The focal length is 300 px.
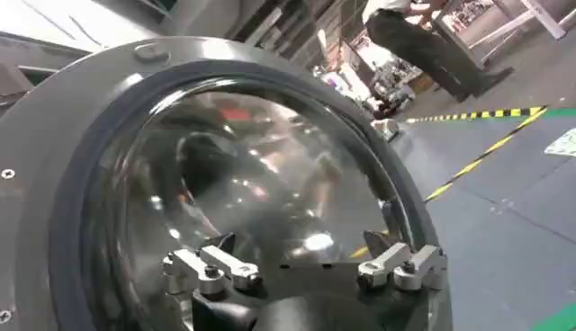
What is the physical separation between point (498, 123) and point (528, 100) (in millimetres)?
188

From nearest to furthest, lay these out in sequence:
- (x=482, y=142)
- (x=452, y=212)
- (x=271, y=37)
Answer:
(x=452, y=212), (x=482, y=142), (x=271, y=37)

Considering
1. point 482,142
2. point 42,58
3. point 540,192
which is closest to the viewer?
point 42,58

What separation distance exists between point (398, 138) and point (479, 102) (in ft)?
5.133

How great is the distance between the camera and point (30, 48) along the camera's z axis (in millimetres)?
430

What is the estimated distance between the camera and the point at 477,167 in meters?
1.449

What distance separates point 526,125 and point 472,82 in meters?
1.334

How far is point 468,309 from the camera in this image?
79.7 cm

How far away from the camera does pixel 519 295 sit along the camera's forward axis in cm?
71.6

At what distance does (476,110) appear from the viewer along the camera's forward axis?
2241 millimetres

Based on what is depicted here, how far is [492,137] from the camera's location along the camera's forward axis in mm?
1606

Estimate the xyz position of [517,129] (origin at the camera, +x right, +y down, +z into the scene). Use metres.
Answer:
(1.128, -0.195, 1.456)

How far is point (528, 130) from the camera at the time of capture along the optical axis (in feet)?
4.455

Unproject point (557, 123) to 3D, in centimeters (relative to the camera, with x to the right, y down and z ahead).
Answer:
(111.0, -18.9, 122.0)

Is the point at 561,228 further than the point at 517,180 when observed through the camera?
No

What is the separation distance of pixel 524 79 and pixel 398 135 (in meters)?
2.116

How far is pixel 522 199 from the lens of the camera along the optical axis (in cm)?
99.8

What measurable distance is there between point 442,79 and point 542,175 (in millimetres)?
2064

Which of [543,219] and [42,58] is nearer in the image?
[42,58]

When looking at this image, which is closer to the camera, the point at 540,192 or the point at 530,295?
the point at 530,295

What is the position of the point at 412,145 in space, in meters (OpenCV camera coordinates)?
(1.231, -0.240, 2.951)

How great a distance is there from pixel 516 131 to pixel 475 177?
33.7 cm

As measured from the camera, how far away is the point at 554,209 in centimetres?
85.5
